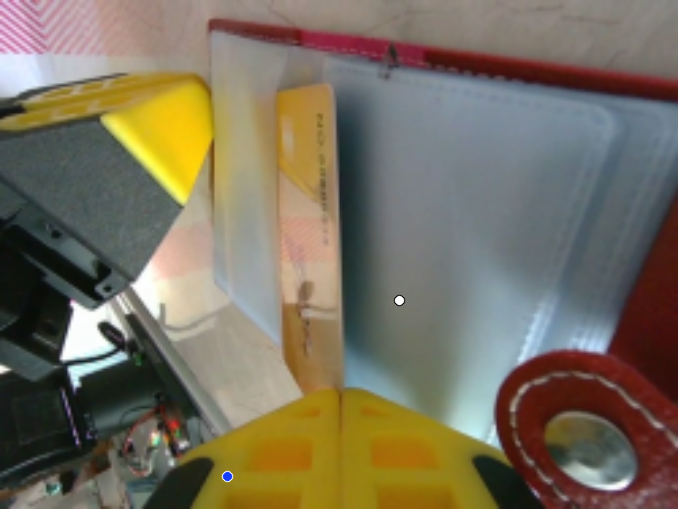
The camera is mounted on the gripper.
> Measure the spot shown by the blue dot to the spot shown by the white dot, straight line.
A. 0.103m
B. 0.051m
B. 0.051m
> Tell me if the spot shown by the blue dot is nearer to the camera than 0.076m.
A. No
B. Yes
B. Yes
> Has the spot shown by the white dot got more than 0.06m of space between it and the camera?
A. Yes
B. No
A. Yes
